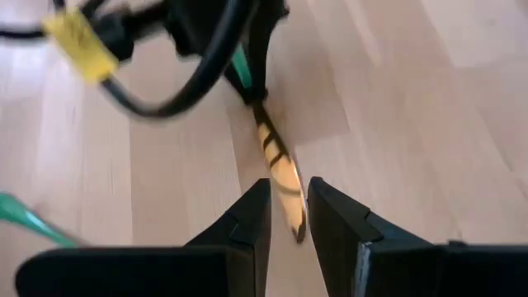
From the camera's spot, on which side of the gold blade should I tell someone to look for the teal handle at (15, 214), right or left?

left

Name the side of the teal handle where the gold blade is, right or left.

right

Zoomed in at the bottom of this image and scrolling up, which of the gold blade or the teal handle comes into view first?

the teal handle

